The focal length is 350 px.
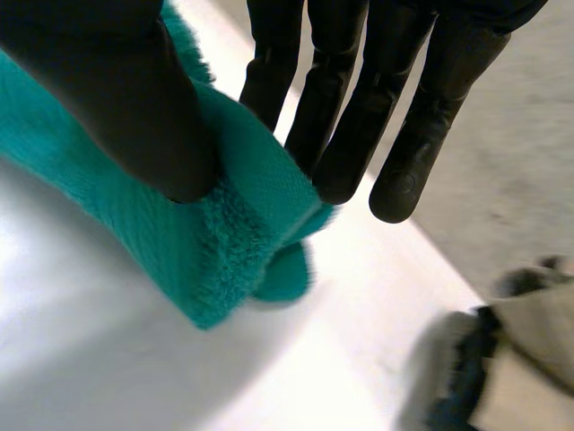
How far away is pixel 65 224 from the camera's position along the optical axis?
0.627 ft

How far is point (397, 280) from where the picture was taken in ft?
1.359

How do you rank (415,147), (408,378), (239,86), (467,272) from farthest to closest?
(467,272)
(239,86)
(408,378)
(415,147)

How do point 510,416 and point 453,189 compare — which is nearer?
point 510,416

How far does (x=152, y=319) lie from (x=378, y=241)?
0.329 meters

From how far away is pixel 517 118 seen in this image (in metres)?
0.534

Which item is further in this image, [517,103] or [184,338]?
[517,103]

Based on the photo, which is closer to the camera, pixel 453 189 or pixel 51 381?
pixel 51 381

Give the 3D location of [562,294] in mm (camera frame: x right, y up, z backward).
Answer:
(149, -44, -187)

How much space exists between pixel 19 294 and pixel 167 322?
69 millimetres

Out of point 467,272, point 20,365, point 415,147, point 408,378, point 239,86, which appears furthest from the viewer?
point 467,272

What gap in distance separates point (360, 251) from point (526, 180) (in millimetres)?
336

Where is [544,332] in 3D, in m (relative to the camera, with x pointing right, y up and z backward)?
(0.146, -0.067, -0.196)

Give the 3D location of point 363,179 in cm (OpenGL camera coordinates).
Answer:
(13.7, 5.7, -60.9)

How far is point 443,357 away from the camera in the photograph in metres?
0.356

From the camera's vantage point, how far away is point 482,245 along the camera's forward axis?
587 mm

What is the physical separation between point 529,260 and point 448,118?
0.562 meters

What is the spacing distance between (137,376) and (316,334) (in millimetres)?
135

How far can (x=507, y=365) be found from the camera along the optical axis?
0.199 metres

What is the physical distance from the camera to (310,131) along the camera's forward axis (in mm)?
136

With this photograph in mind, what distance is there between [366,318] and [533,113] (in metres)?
0.438

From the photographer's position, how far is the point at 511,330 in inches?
8.57

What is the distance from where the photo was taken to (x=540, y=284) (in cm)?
29.1
